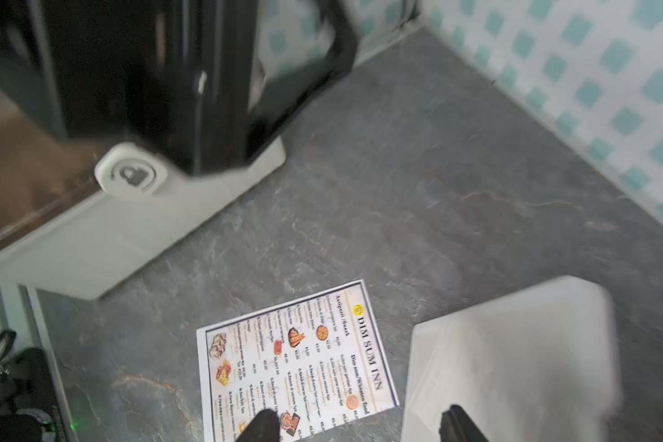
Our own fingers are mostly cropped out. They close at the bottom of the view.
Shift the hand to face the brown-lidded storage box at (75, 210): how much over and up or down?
That's 26.3 centimetres left and 0.3 centimetres up.

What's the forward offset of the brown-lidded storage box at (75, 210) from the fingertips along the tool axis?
About 20.2 centimetres.

